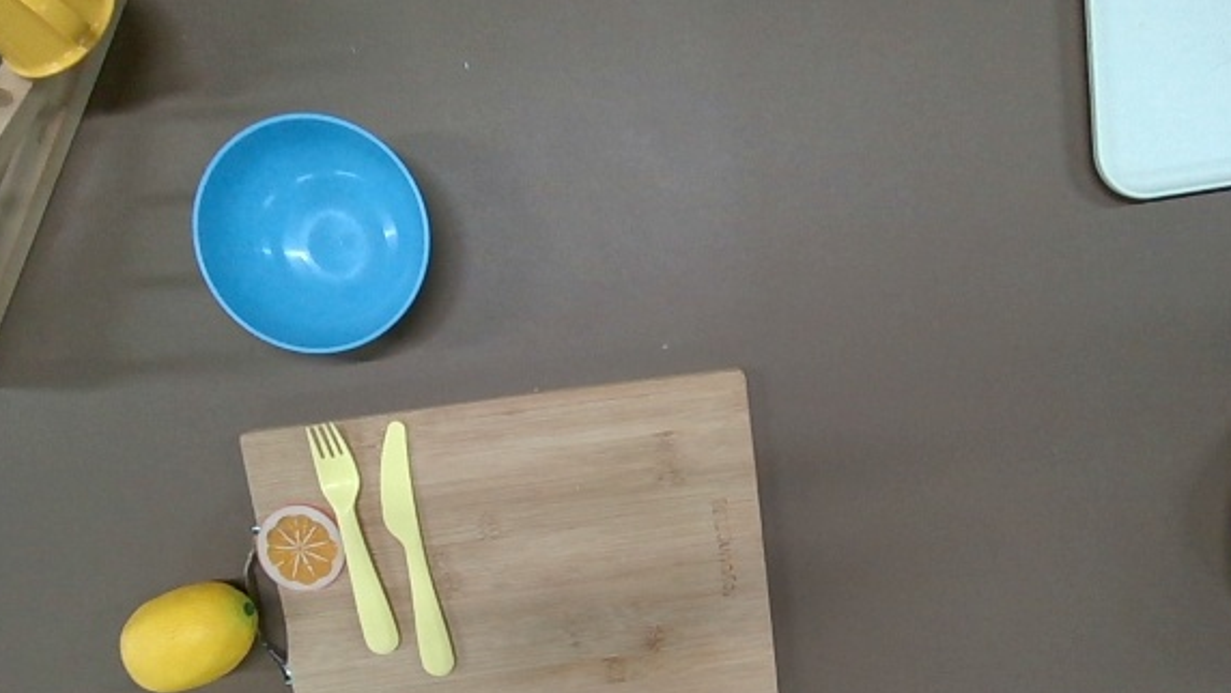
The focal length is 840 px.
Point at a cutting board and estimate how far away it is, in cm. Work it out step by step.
Location: (592, 534)
Edges: (280, 599), (761, 539)
Size in pixels = √((761 − 280)² + (599 − 539)²) = 485 px
Physical size ≈ 32.3 cm
Distance = focal length × physical size ÷ size in pixels = 840 × 32.3 ÷ 485 = 55.9 cm
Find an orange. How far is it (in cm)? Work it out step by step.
Location: (298, 539)
Edges: (257, 546), (341, 546)
Size in pixels = 341 − 257 = 84 px
Physical size ≈ 5.5 cm
Distance = focal length × physical size ÷ size in pixels = 840 × 5.5 ÷ 84 = 55.0 cm
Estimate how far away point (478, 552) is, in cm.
55.4
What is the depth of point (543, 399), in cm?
54.0
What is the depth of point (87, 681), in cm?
57.1
